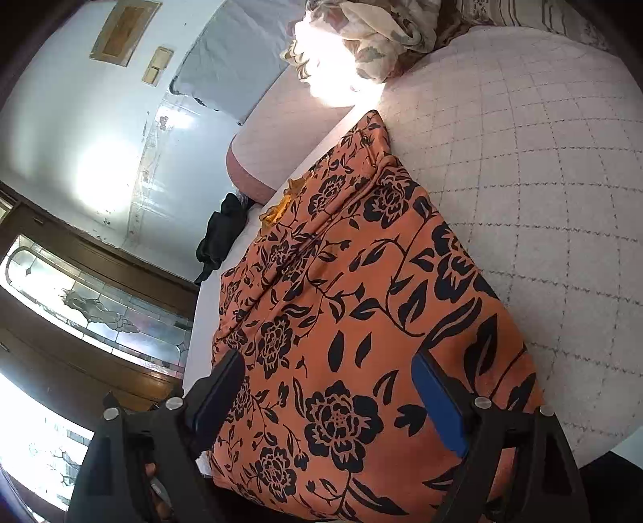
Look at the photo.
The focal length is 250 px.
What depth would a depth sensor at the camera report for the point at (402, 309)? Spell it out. Seven inches
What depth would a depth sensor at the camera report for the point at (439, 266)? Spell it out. Six inches
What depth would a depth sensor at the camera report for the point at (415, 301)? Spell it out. Seven inches
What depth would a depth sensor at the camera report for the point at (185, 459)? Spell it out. Two inches
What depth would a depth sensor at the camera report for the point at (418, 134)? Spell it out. Ten inches
